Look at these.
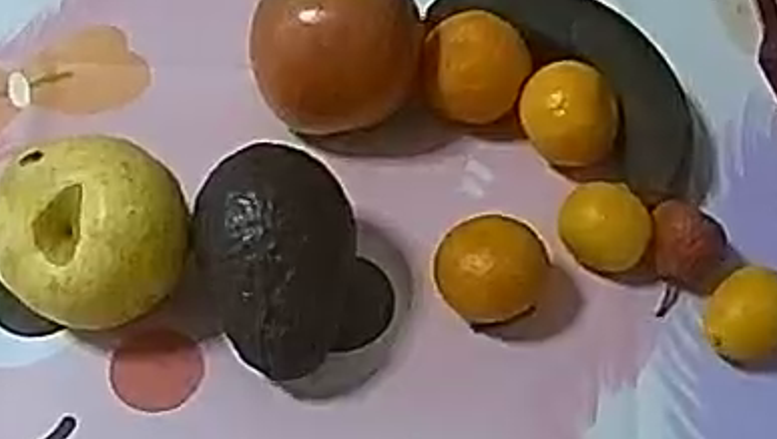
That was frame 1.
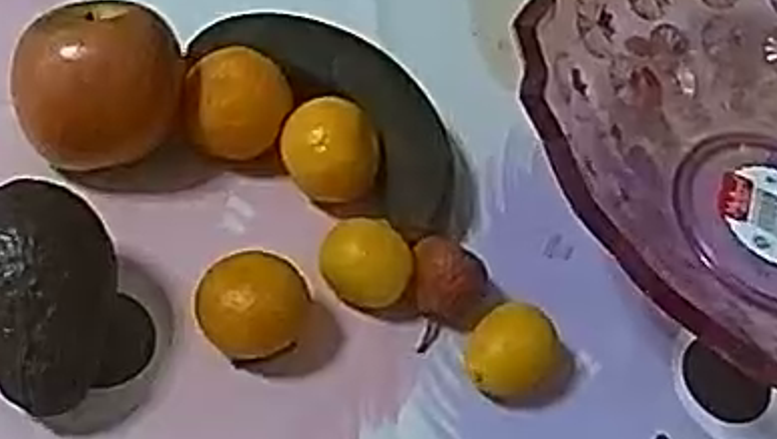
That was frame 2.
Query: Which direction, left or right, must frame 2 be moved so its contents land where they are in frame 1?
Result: right
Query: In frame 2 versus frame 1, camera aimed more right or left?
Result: right
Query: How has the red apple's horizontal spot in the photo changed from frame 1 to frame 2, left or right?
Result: left
